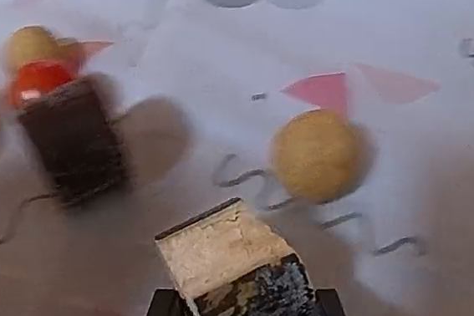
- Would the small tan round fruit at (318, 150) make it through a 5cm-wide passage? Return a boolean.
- true
